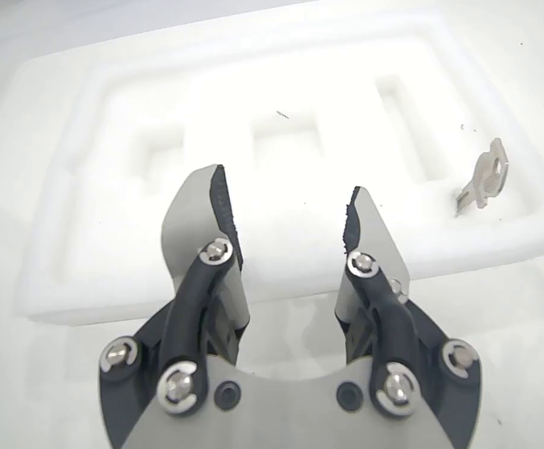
Tell me how far into the scene point <323, 48> sits, measured from the camera.
=> 20.2 cm
In this picture, how far from the camera is point <308, 276>?
=> 14.4 cm
How much depth separates point <212, 446> from point <33, 114>?
=> 24.0 cm
Point <1, 135> — depth?
=> 29.1 cm
How far away from the viewer does point <363, 97> sit?
=> 18.2 cm
